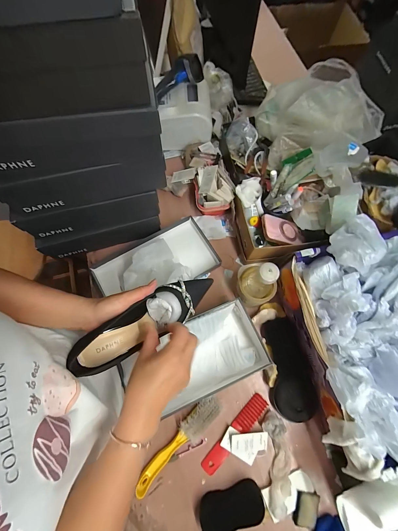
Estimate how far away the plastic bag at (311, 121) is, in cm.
59.4
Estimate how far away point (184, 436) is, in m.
0.470
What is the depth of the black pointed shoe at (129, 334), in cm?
38.0
